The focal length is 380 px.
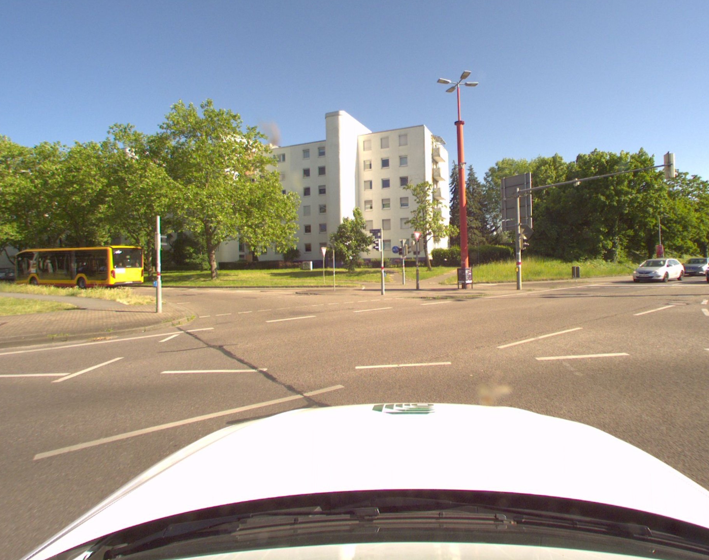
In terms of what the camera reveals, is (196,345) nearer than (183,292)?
Yes

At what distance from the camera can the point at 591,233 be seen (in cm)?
3580

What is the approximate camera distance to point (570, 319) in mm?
9267

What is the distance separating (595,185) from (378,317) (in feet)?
116

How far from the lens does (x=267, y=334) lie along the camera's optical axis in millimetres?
9473

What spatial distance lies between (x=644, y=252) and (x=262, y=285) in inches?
1917

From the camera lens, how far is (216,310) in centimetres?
1513

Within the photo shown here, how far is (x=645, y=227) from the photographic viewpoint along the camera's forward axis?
132 ft

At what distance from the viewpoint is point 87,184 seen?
108 ft

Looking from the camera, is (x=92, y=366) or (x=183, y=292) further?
(x=183, y=292)

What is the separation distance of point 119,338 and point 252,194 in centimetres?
2739

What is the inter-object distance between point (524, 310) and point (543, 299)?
3.85m

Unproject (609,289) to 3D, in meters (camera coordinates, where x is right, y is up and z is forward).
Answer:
(12.67, -0.47, 17.27)

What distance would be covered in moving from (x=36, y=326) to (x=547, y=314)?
49.6ft

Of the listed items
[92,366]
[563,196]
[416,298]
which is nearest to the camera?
[92,366]

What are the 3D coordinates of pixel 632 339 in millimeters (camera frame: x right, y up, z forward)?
(5172, -1106, 6461)

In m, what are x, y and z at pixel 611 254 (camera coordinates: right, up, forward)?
(28.93, 2.81, 38.83)

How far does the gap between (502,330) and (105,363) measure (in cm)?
777

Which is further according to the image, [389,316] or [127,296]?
[127,296]

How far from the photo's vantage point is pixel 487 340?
23.7 ft

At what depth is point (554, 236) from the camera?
36.8 metres

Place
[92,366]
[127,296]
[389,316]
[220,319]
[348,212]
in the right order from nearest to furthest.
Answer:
[92,366]
[389,316]
[220,319]
[127,296]
[348,212]

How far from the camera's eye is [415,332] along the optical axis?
8.68 metres
